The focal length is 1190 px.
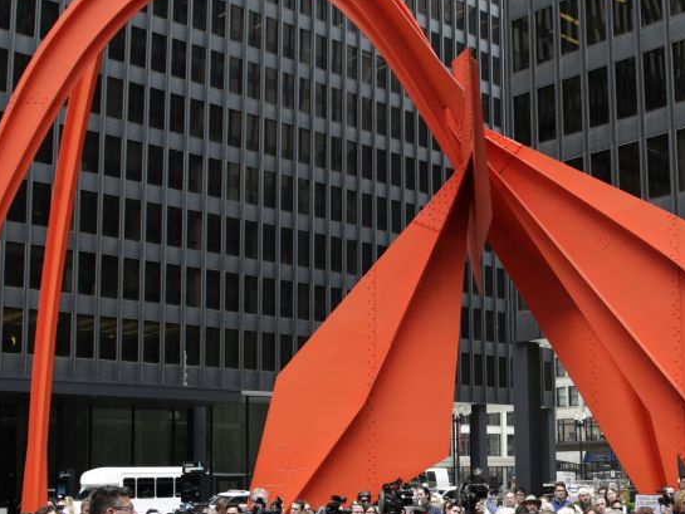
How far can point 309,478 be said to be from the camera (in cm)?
1743

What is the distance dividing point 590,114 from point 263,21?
26.0 meters

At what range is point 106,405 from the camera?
55.8 meters

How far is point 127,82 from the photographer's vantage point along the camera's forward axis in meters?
53.8

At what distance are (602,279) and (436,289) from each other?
101 inches

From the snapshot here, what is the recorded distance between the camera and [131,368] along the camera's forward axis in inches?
2051

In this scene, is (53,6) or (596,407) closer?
(596,407)

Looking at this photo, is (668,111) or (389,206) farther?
(389,206)

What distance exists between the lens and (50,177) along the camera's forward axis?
5016 cm

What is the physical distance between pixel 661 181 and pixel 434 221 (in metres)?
20.5

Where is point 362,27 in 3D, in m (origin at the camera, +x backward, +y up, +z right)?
(-20.27, 3.90, 0.34)

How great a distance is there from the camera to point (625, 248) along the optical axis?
1811 centimetres

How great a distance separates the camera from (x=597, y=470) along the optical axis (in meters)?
72.8

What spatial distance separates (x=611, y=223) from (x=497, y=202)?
1.96 metres

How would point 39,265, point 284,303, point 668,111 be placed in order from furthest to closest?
point 284,303
point 39,265
point 668,111

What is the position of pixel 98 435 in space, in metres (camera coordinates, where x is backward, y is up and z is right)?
(-56.31, -8.43, -11.51)

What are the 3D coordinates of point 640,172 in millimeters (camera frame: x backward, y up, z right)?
(-37677, 2665, 9434)

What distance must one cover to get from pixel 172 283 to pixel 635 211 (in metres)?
38.6

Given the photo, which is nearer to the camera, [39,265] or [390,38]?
[390,38]

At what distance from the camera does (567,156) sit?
40120 millimetres

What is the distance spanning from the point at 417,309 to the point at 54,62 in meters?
7.13

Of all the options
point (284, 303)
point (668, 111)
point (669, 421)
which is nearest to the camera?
point (669, 421)

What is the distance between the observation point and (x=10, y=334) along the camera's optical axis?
48387 millimetres
